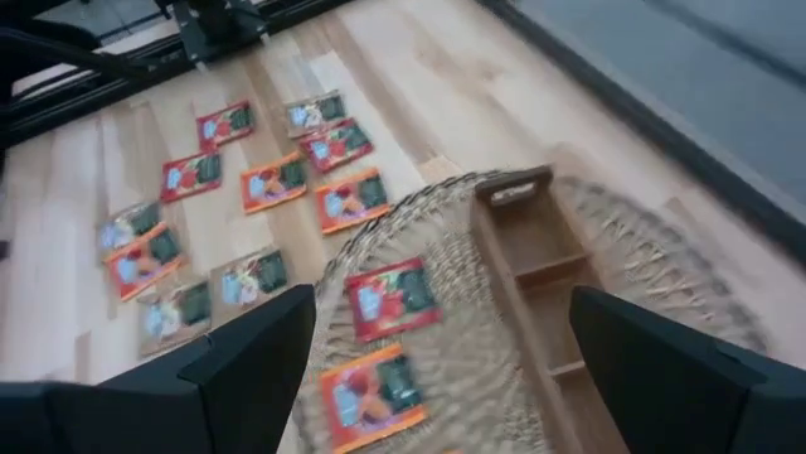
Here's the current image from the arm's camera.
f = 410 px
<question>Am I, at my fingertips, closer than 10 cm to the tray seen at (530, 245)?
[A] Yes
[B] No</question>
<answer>[B] No</answer>
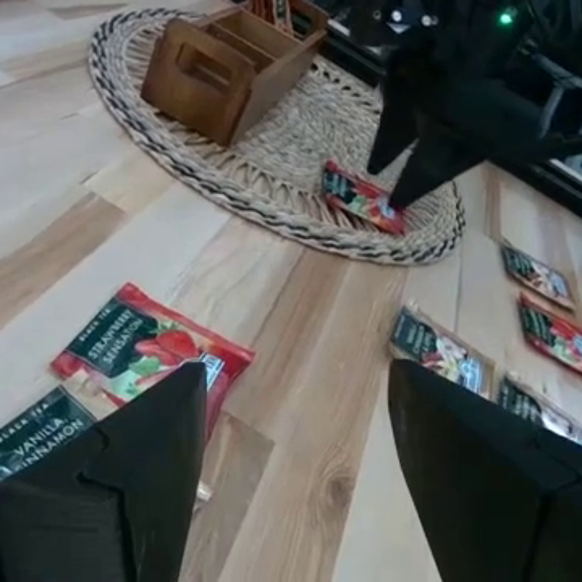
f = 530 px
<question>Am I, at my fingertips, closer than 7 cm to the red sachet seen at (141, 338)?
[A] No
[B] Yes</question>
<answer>[A] No</answer>
